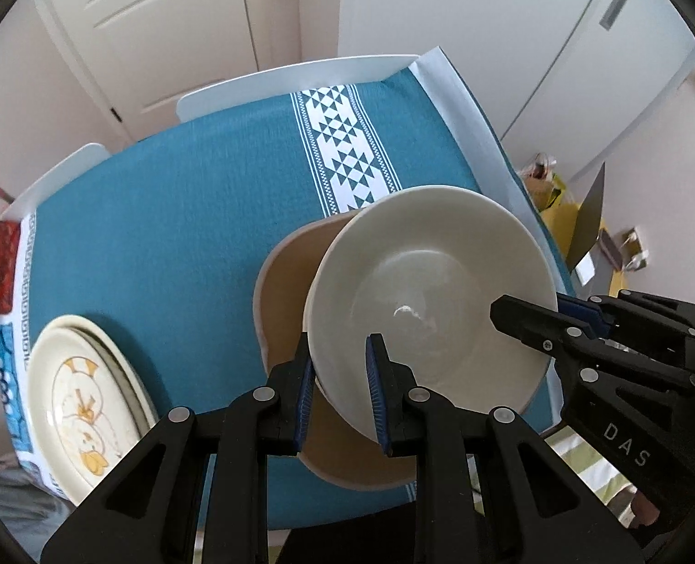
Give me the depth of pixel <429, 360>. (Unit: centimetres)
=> 15.3 centimetres.
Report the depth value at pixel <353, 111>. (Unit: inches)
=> 9.7 inches.
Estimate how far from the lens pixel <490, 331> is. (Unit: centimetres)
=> 14.8 centimetres.
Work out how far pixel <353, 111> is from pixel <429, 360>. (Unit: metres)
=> 0.242 metres.
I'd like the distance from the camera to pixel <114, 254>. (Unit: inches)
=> 7.8 inches.
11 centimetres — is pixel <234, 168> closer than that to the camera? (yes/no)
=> No.
